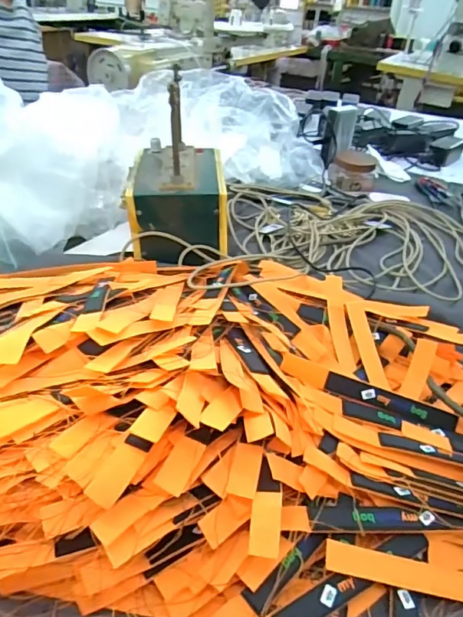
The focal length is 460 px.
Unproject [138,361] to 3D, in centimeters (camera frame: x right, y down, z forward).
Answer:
(-7.7, 4.4, 38.5)

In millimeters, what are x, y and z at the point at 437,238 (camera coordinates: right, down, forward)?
(358, -122, 808)

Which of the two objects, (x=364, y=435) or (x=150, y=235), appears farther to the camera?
(x=150, y=235)

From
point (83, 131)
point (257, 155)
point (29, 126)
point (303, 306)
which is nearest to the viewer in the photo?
point (303, 306)

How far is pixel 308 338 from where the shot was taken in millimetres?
516

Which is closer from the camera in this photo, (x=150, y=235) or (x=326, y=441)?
(x=326, y=441)

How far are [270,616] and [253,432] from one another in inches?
4.71

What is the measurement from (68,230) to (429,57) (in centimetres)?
247.0

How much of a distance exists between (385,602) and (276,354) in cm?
22.9

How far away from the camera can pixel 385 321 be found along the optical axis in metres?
0.54

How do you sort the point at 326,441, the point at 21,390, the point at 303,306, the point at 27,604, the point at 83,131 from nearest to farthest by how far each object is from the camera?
1. the point at 27,604
2. the point at 21,390
3. the point at 326,441
4. the point at 303,306
5. the point at 83,131

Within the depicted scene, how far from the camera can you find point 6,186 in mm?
597

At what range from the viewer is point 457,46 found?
217.9cm

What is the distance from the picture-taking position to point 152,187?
1.999ft

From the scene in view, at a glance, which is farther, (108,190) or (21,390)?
(108,190)

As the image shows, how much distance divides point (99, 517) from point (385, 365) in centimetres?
34.7

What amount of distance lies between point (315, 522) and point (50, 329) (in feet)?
0.85

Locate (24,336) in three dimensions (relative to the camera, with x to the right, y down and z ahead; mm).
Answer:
(-167, 23, 374)

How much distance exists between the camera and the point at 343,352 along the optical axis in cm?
51.1

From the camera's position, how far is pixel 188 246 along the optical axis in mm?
630

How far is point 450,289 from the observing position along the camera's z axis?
0.68 meters

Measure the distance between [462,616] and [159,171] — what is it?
1.894 feet

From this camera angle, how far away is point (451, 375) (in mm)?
512
